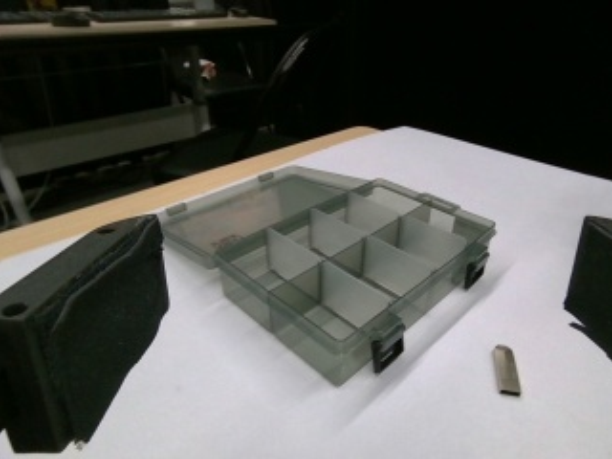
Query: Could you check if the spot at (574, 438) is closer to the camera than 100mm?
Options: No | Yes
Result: No
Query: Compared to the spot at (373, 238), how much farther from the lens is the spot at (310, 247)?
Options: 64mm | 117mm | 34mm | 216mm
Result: 64mm
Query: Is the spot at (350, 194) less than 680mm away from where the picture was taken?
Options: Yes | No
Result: Yes
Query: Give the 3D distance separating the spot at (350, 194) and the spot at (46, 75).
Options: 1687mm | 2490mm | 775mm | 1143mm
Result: 1687mm
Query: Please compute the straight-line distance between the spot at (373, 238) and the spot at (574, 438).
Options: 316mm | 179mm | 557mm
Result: 179mm
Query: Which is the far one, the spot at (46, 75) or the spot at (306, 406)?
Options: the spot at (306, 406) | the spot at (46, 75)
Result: the spot at (46, 75)
